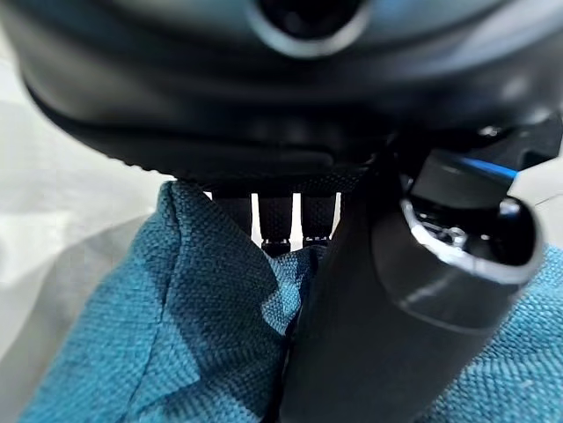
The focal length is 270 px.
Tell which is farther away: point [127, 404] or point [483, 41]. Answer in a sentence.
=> As for point [127, 404] and point [483, 41], the farther away is point [127, 404].
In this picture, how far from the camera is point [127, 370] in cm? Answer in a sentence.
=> The estimated depth of point [127, 370] from the camera is 6.8 cm.
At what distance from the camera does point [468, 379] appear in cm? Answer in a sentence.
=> The camera sees point [468, 379] at a depth of 6.9 cm.
